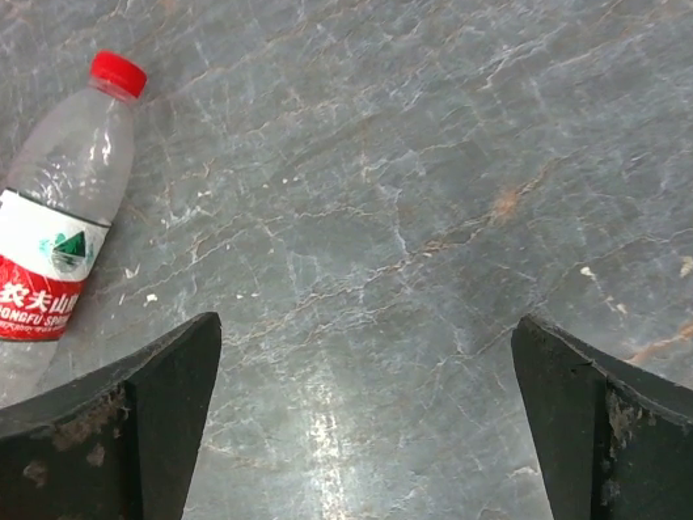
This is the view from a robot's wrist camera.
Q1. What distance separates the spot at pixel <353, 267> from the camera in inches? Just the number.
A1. 11.9

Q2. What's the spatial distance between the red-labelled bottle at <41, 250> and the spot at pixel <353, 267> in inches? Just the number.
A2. 7.2

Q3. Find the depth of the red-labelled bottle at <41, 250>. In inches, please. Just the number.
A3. 12.1

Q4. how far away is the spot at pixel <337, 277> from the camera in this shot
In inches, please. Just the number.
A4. 12.0

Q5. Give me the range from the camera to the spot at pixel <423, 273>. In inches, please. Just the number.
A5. 11.4

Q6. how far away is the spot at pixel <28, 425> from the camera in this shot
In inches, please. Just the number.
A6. 3.0

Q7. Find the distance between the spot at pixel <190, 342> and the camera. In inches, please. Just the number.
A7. 5.0

